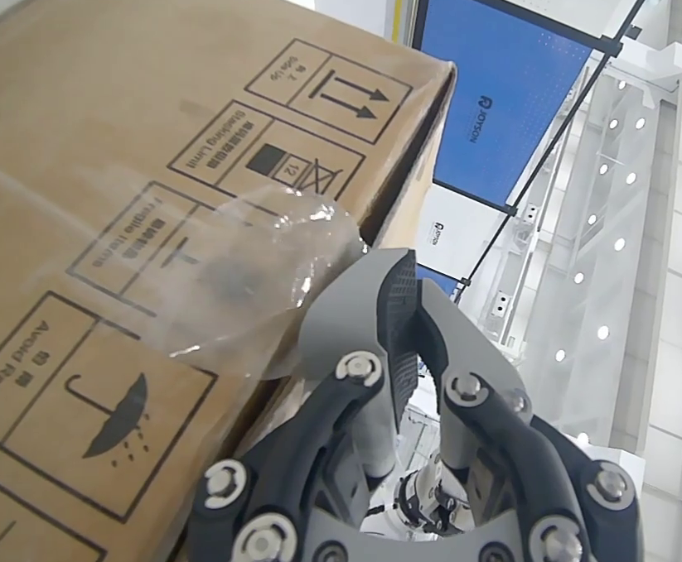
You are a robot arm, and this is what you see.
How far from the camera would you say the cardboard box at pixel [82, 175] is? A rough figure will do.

5 in

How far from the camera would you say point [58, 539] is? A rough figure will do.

3 in

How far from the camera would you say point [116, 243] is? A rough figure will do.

4 in

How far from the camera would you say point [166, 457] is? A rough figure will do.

4 in

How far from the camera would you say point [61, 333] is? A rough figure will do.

4 in

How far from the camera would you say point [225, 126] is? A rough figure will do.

5 in

